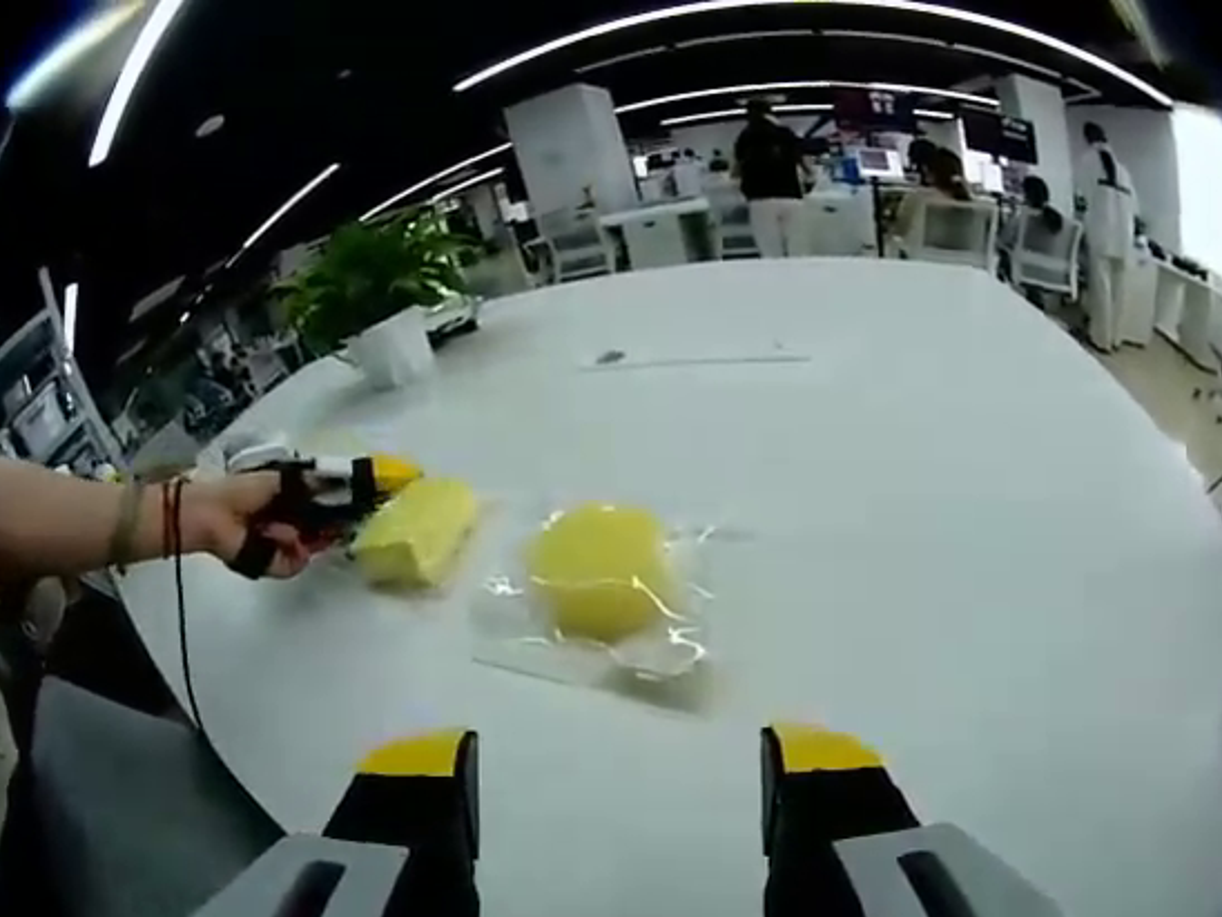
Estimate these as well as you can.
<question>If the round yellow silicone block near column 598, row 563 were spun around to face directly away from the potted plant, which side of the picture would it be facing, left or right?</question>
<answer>Right.</answer>
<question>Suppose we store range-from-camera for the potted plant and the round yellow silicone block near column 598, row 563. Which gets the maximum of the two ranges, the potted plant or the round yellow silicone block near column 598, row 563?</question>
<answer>The potted plant.</answer>
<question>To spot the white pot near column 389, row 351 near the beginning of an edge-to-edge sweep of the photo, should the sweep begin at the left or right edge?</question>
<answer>Left.</answer>
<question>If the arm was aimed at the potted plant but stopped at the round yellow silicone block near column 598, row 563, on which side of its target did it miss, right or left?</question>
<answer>Right.</answer>
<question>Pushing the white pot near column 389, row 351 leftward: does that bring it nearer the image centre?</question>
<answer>No.</answer>
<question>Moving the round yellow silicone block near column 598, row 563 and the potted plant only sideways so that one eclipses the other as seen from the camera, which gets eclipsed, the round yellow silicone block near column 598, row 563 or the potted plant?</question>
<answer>The potted plant.</answer>
